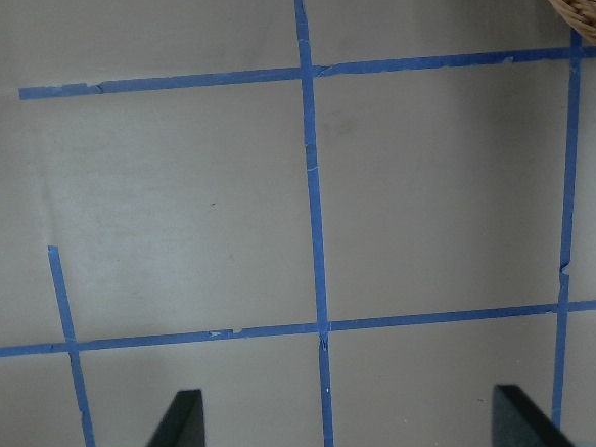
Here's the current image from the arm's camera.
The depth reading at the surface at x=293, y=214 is 17.4 inches.
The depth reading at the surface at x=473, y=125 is 16.7 inches.
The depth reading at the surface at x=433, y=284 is 18.0 inches.
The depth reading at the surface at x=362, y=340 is 18.5 inches.
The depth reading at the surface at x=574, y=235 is 17.6 inches.
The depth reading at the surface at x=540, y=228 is 17.5 inches.
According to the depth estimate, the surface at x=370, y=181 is 17.1 inches from the camera.
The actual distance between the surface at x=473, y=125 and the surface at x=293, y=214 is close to 7.1 inches.
